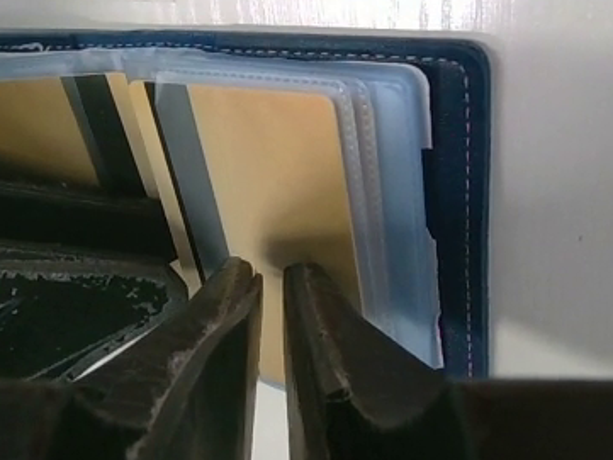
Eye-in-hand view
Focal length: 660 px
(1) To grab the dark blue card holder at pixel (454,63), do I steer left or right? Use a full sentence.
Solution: To reach the dark blue card holder at pixel (454,63), the hand has to go right.
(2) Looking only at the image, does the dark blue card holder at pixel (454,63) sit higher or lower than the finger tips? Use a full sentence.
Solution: The dark blue card holder at pixel (454,63) is higher in the image.
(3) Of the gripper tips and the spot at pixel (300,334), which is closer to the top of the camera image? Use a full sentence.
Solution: The gripper tips are closer to the top edge than the spot at pixel (300,334).
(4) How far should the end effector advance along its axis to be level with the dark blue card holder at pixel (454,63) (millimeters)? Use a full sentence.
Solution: In the pointing direction, the distance still to close between the jaws and the dark blue card holder at pixel (454,63) is 11 millimeters.
